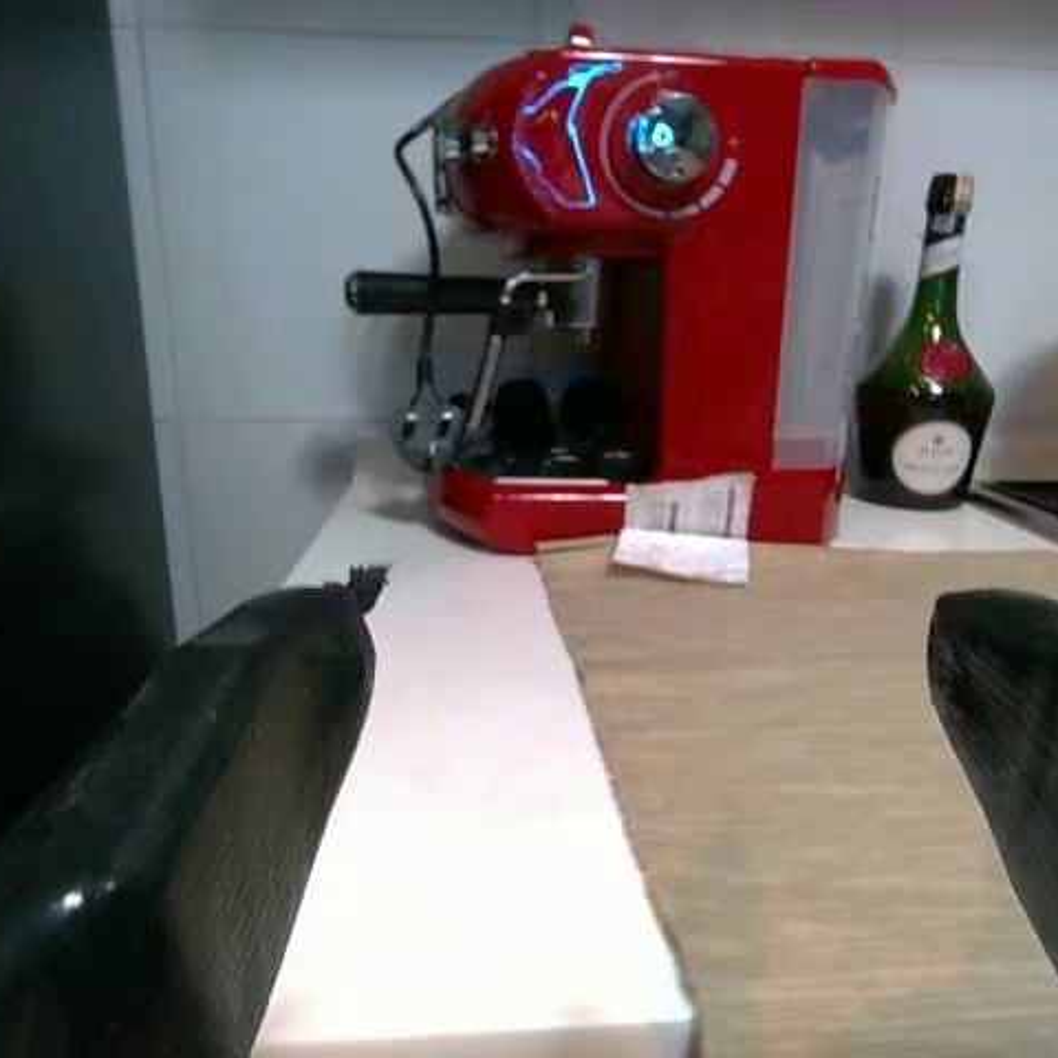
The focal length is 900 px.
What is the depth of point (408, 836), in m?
0.244
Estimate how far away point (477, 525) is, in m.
0.511
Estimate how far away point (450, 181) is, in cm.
51.6
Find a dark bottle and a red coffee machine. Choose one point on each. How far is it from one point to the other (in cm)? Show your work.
Dark bottle: at (924, 408), depth ≈ 63.6 cm
Red coffee machine: at (684, 199), depth ≈ 47.4 cm
Offset across the image ≈ 21.2 cm
Depth offset = 63.6 - 47.4 = 16.2 cm
Distance = √(offset across the image² + depth offset²) = √(21.2² + 16.2²) = 26.7 cm
